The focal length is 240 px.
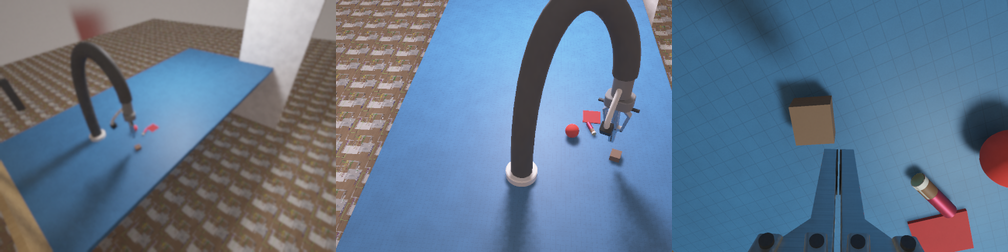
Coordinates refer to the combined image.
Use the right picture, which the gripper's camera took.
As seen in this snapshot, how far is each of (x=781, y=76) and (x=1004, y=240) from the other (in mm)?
272

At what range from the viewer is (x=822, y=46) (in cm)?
16.2

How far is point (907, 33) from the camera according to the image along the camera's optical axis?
0.156 meters

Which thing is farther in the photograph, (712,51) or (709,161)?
(709,161)

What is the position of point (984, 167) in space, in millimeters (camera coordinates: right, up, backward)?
(106, -30, -174)

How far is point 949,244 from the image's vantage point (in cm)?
24.4

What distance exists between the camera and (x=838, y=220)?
237 millimetres

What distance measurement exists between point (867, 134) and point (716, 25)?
0.132 metres

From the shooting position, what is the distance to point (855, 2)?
0.489 feet

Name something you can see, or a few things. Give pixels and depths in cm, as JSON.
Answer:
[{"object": "block", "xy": [812, 120], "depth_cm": 16.7}, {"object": "battery", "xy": [933, 195], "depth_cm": 20.1}, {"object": "tile", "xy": [943, 232], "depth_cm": 23.7}]

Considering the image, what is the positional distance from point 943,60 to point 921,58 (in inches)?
0.62

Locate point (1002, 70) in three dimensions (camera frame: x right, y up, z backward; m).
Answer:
(0.114, 0.039, -0.165)

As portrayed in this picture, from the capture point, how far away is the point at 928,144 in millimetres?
194

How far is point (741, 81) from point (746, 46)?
0.086ft

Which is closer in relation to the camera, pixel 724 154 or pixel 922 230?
pixel 724 154

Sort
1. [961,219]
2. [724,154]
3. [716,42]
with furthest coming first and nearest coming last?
1. [961,219]
2. [724,154]
3. [716,42]

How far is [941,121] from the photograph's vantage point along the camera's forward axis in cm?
18.5

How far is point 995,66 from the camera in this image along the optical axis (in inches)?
6.47
